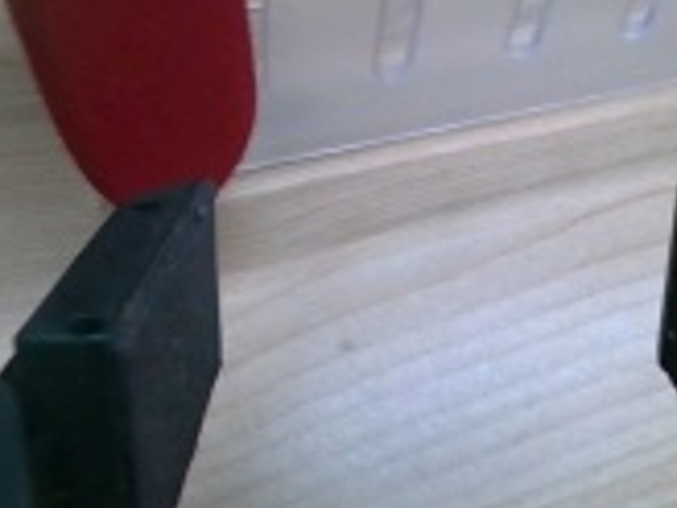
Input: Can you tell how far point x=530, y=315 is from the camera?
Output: Roughly 217 millimetres
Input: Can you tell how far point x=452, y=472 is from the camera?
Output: Roughly 190 millimetres
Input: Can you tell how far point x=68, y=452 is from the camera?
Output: Roughly 75 millimetres
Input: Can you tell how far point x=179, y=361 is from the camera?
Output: Roughly 88 millimetres
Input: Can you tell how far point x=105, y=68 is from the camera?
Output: Roughly 146 millimetres
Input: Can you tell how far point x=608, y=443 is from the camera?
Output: Roughly 199 millimetres
